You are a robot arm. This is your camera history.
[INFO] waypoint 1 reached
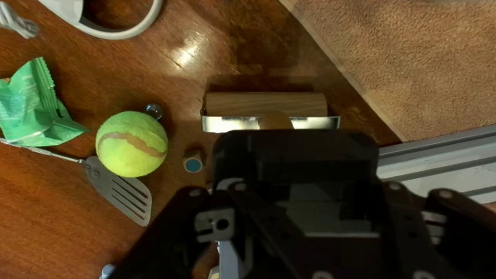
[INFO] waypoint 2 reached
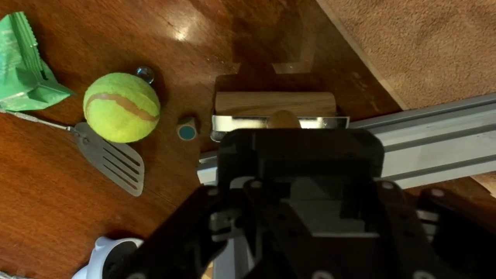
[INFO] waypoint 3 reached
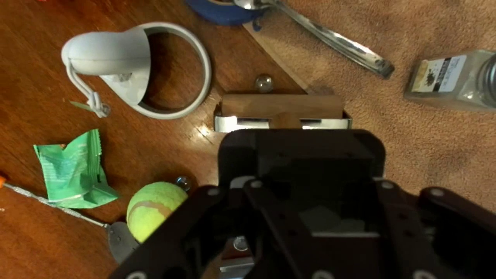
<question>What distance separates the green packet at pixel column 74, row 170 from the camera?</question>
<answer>27 cm.</answer>
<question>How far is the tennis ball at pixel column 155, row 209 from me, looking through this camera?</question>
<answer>26 cm.</answer>
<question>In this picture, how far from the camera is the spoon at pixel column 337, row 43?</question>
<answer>29 cm.</answer>
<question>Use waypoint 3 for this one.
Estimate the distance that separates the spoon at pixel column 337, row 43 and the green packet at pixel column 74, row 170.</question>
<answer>28 cm.</answer>
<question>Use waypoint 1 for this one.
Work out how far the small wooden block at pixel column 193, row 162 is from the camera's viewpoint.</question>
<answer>30 cm.</answer>
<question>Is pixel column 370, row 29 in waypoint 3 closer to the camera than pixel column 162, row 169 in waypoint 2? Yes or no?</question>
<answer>Yes.</answer>
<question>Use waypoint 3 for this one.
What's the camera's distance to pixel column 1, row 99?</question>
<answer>30 cm.</answer>
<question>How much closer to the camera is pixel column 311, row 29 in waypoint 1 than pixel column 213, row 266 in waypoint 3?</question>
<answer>6 cm.</answer>
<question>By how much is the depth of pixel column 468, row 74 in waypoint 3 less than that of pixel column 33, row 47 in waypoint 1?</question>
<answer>4 cm.</answer>
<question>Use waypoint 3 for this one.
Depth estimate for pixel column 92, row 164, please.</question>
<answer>29 cm.</answer>
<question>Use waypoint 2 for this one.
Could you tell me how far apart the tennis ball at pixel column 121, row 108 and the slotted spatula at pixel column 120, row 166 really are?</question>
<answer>9 cm.</answer>
